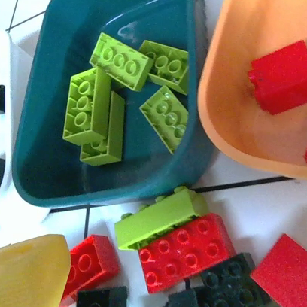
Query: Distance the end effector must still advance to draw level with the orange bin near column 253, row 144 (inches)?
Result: 5.1 inches
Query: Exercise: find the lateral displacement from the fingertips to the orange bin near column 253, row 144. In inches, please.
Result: right: 1.7 inches
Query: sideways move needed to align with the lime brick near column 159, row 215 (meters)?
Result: left: 0.025 meters
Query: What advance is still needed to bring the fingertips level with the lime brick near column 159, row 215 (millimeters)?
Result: 92 millimeters
